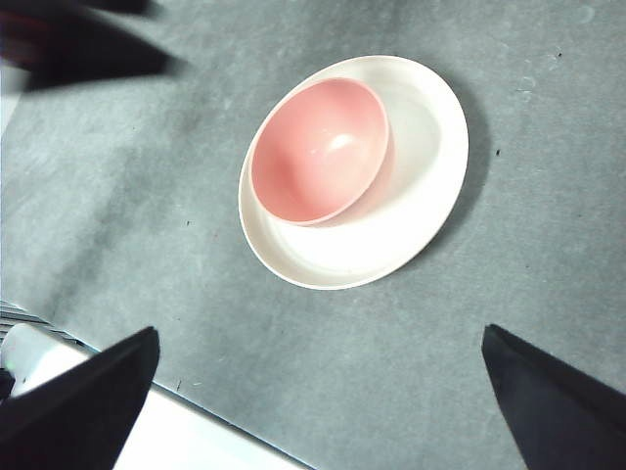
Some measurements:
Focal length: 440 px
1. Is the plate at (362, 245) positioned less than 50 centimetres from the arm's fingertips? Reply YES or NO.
YES
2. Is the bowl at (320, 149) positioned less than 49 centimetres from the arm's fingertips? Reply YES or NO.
YES
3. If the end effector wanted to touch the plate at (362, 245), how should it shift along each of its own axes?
right 3.2 centimetres, down 6.1 centimetres, forward 21.4 centimetres
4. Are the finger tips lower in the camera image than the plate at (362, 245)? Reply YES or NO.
YES
